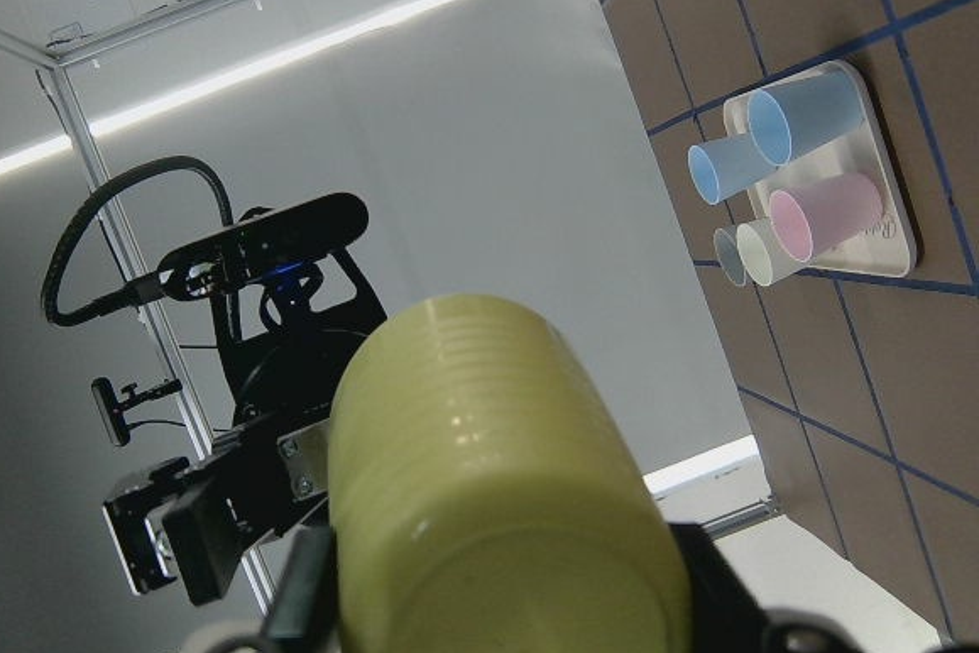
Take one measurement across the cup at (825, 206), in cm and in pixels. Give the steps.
Physical size ≈ 6.6 cm
Opposite edges: (819, 181), (835, 245)
Apparent size = √((835 - 819)² + (245 - 181)²) = 66 px
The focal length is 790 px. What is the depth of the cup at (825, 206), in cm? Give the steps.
Distance = focal length × physical size / apparent size = 790 × 6.6 / 66 = 79.0 cm
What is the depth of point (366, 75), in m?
2.536
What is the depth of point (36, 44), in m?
1.294
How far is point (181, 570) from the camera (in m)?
0.192
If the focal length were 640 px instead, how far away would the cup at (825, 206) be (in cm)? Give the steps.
Distance = focal length × physical size / apparent size = 640 × 6.6 / 66 = 64.0 cm
